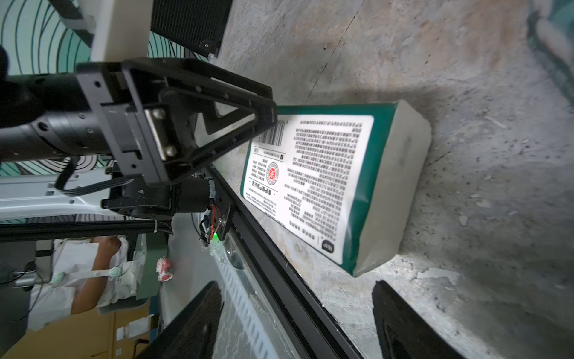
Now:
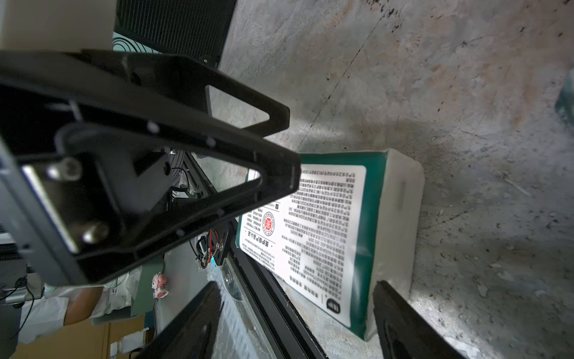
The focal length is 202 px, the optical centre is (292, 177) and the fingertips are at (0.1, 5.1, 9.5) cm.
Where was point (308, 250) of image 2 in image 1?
[308, 197]
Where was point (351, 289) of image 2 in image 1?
[346, 231]
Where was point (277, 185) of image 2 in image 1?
[265, 121]
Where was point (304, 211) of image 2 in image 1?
[308, 161]
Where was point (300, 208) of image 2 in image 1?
[304, 158]
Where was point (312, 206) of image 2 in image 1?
[316, 156]
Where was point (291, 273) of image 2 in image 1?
[291, 218]
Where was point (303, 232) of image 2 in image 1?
[305, 180]
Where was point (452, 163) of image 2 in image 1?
[438, 109]
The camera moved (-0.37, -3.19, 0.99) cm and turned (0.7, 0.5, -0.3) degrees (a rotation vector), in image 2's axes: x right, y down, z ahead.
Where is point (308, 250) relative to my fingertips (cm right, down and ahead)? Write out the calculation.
Same point in image 1: (308, 197)
Lens distortion: small
Corrected for the turn = (308, 197) rotated by (-0.7, -0.5, 0.3) degrees = (306, 200)
Disparity in y = 200 - 250 = -50 px
Pixels from centre = 200 - 177 = 23 px
Depth = (focal length · move down - pixels from centre · move ahead) / disparity = (202 · (-3.19) - 23 · 0.99) / (-50) = (-644.38 - 22.77) / (-50) = -667.15 / (-50) = 13.3 cm
Right of the camera ≈ 1.1 cm
Down from the camera ≈ 4.5 cm
From the fingertips = (right, down, depth) - fingertips = (1.1, 4.5, 13.3) - (0.1, 5.1, 9.5) = (1.0, -0.6, 3.8) cm
Between the fingers? no
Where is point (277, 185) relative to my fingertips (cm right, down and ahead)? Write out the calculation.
Same point in image 1: (265, 121)
Lens distortion: small
Corrected for the turn = (265, 121) rotated by (-0.7, -0.5, 0.3) degrees = (264, 123)
Disparity in y = 123 - 185 = -62 px
Pixels from centre = 123 - 177 = -54 px
Depth = (focal length · move down - pixels from centre · move ahead) / disparity = (202 · (-3.19) - (-54) · 0.99) / (-62) = (-644.38 - (-53.46)) / (-62) = -590.92 / (-62) = 9.5 cm
Right of the camera = (x - centre x) · depth / focal length = (277 - 292) · 9.5 / 202 = -0.7 cm
Down from the camera = (y - centre y) · depth / focal length = (185 - 177) · 9.5 / 202 = 0.4 cm
From the fingertips = (right, down, depth) - fingertips = (-0.7, 0.4, 9.5) - (0.1, 5.1, 9.5) = (-0.8, -4.7, 0.0) cm
Between the fingers? no
